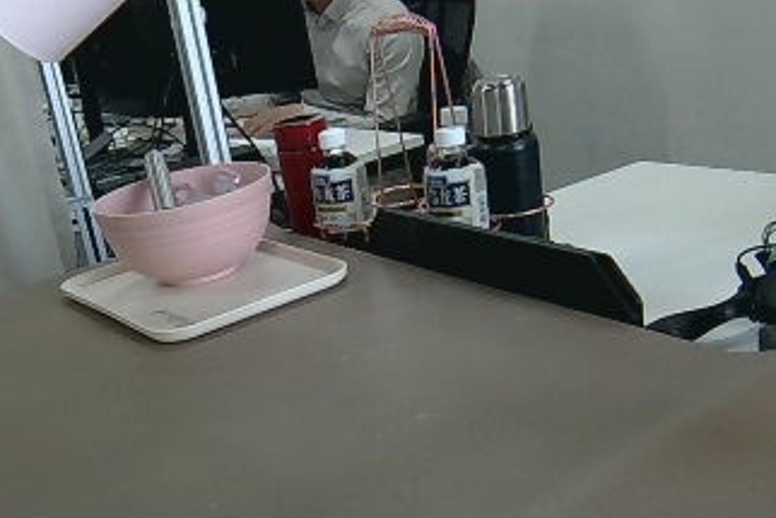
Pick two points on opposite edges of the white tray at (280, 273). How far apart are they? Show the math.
Physical span ≈ 26.4 cm
Opposite edges: (94, 310), (346, 271)
Span in the image = √((346 − 94)² + (310 − 271)²) = 255 px
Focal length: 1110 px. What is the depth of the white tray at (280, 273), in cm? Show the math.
Distance from the camera = focal length × physical span / span in the image = 1110 × 26.4 / 255 = 114.9 cm
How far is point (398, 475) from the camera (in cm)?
71.6
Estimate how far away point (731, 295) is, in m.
1.130
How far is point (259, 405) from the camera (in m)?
0.864
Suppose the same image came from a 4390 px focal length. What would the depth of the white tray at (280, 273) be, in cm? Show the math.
Distance from the camera = focal length × physical span / span in the image = 4390 × 26.4 / 255 = 454.5 cm
